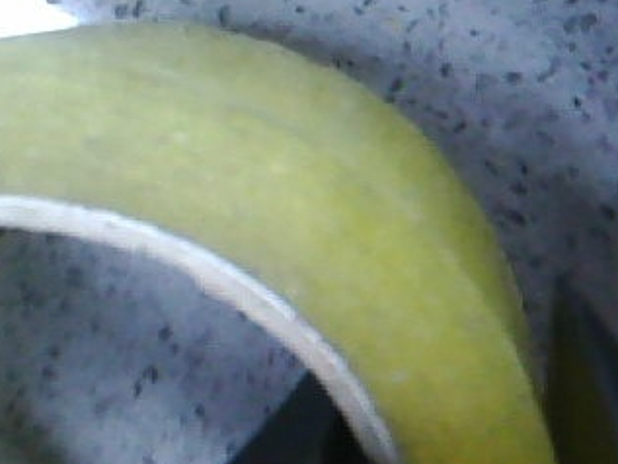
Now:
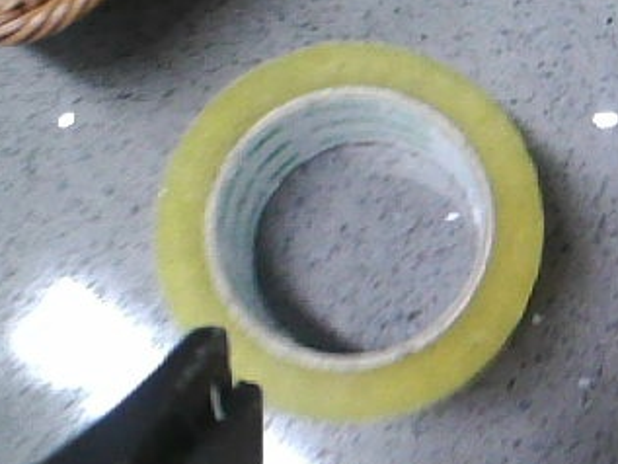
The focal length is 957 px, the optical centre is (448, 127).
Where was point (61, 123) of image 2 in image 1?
out of view
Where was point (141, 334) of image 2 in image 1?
out of view
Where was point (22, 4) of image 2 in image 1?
out of view
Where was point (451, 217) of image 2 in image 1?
hidden
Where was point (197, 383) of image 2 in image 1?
on the gripper
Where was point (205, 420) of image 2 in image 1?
on the gripper
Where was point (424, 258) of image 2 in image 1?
hidden
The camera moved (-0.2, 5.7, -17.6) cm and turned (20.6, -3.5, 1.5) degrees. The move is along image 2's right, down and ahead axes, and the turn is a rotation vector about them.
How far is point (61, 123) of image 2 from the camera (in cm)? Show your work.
Match in image 1: out of view, so can't triangulate
Depth: about 33.1 cm
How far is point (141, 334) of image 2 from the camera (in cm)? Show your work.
Match in image 1: out of view, so can't triangulate
Depth: about 31.1 cm
